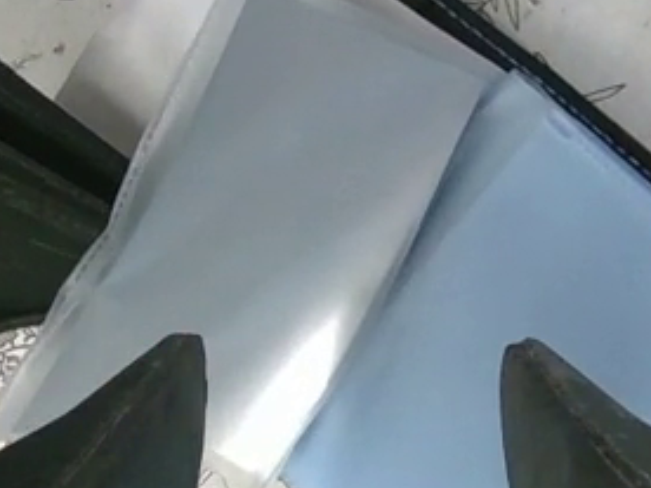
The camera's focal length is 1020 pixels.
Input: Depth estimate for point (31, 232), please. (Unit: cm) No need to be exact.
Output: That's 16cm.
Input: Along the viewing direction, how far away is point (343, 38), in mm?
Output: Its depth is about 163mm.
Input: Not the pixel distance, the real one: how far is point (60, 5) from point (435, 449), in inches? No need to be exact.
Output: Roughly 5in.
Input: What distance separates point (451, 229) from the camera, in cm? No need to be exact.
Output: Its depth is about 19cm.
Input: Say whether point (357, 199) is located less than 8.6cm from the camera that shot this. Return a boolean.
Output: false
